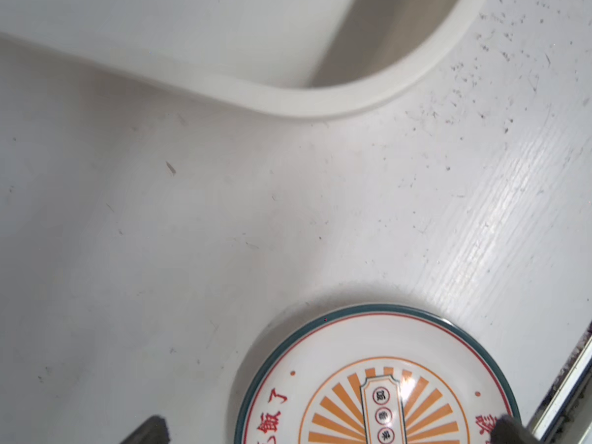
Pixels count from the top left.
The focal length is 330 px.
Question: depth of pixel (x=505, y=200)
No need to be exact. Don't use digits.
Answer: two hundred two millimetres

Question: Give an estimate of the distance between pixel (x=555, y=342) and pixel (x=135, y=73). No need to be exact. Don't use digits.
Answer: two hundred seventy-one millimetres

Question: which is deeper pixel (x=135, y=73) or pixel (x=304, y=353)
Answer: pixel (x=304, y=353)

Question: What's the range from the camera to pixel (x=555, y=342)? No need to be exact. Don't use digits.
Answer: two hundred millimetres

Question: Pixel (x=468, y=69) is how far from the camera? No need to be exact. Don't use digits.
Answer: two hundred three millimetres

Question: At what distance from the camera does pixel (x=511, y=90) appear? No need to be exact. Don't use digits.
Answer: two hundred one millimetres

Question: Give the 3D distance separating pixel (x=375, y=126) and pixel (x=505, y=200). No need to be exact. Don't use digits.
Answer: ninety-five millimetres

